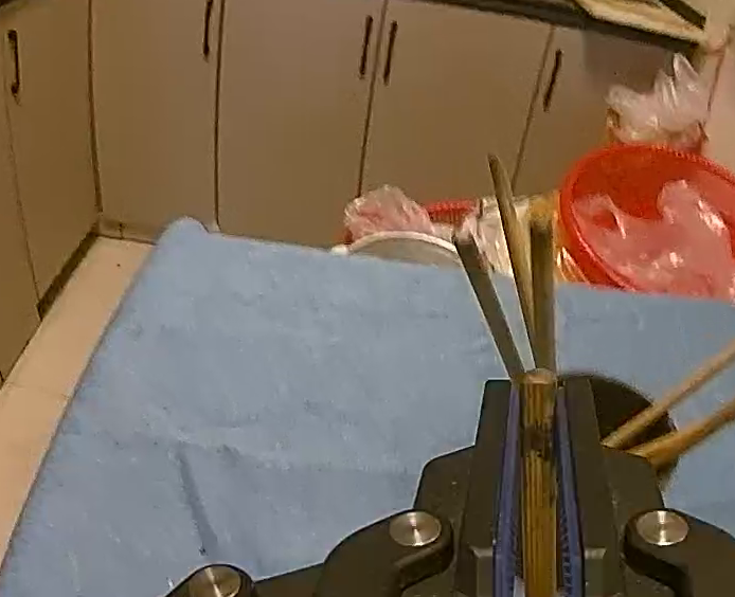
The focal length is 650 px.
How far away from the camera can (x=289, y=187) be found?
159.5 centimetres

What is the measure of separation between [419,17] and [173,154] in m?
0.700

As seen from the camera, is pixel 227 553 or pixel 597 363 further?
pixel 597 363

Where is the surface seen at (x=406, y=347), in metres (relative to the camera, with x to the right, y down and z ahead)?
(0.028, 0.036, 0.479)

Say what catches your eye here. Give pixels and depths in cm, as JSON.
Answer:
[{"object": "blue cloth", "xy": [290, 393], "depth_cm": 43.2}]

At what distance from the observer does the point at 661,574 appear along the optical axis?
0.068 metres

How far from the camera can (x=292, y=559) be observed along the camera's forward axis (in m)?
0.335

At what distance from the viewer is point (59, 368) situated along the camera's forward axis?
1.354 meters

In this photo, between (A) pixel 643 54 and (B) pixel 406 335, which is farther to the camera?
(A) pixel 643 54

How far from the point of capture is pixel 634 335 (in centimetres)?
51.4

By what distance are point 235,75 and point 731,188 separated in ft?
3.566

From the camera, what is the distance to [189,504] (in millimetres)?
354

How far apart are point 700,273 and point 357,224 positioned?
468 mm

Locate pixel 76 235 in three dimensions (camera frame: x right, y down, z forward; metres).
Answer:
(-0.769, -0.140, 1.579)

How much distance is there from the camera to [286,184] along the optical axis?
5.222 feet

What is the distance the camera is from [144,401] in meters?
0.408

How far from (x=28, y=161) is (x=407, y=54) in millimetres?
873
